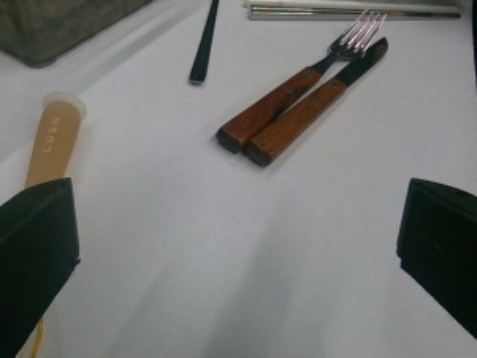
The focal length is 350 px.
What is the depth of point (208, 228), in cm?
15.7
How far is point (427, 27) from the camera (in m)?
0.329
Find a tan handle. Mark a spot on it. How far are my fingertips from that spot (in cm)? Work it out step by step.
Where the fingertips would meet: at (235, 191), depth ~ 11.4 cm
Tan handle: at (51, 140), depth ~ 15.4 cm
Ahead = object depth - fingertip depth = 15.4 - 11.4 = 4.0 cm
Right of the fingertips ~ -7.9 cm
Down from the fingertips ~ -2.0 cm
Straight-line distance = sqrt(ahead**2 + right**2 + down**2) = sqrt(4.0**2 + (-7.9)**2 + (-2.0)**2) = 9.1 cm
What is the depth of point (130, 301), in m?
0.132
